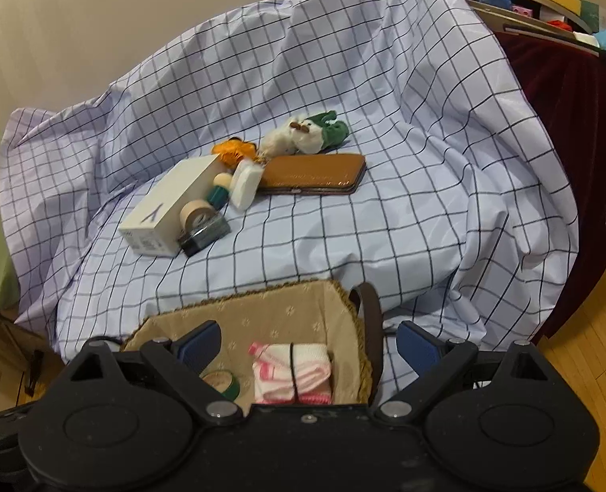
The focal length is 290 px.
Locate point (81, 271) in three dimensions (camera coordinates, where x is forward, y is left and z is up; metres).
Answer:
(0.427, 0.398, -0.043)

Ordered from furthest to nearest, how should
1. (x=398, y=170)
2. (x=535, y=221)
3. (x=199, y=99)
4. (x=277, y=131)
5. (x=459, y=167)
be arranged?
(x=199, y=99) → (x=277, y=131) → (x=398, y=170) → (x=459, y=167) → (x=535, y=221)

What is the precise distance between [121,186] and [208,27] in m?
0.393

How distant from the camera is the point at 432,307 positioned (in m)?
0.302

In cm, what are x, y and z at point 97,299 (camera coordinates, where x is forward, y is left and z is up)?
(37.0, 31.3, -8.0)

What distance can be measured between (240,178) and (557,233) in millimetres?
403

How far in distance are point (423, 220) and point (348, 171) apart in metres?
0.118

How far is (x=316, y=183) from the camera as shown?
0.370 meters

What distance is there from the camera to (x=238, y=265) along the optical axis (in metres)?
0.325

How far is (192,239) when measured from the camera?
1.158ft

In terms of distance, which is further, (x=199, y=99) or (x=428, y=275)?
(x=199, y=99)

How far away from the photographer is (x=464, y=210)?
0.296m

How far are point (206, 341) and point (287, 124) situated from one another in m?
0.420

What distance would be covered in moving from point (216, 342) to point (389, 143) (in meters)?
0.394

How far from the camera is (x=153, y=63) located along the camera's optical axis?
1.538 ft

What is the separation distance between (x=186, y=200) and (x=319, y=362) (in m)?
0.281

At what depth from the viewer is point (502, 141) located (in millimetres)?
276

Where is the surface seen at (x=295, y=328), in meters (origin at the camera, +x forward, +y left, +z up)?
(0.303, 0.008, -0.085)

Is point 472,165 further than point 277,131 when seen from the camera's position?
No

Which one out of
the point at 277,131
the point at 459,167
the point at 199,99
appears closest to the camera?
the point at 459,167

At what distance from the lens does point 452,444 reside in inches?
1.61

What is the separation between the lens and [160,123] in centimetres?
53.1

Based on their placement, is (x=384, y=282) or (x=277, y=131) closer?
(x=384, y=282)
